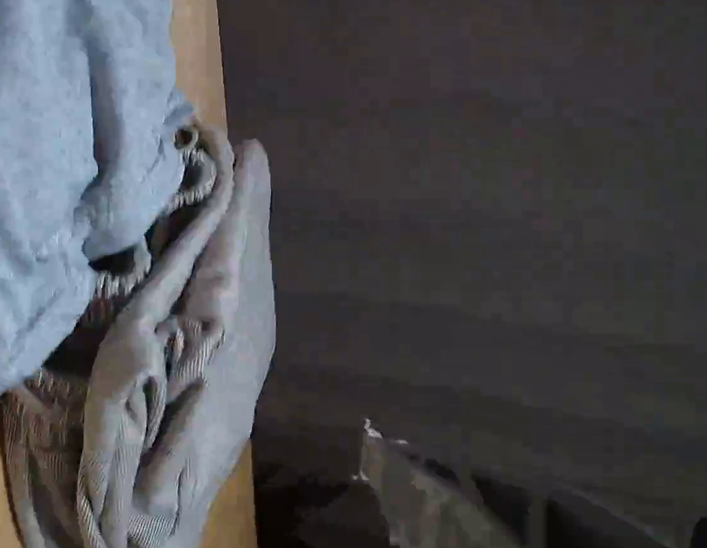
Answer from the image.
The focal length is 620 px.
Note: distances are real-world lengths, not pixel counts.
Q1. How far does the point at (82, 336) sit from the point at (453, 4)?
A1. around 77.9 cm

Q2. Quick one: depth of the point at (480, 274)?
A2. around 108.2 cm

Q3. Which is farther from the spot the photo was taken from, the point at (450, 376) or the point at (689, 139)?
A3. the point at (450, 376)

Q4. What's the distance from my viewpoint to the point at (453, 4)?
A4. around 86.0 cm

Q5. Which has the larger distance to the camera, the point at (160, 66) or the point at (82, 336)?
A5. the point at (160, 66)

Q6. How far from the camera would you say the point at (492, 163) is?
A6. around 97.2 cm

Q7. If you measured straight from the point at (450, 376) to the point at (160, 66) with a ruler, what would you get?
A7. around 102.5 cm

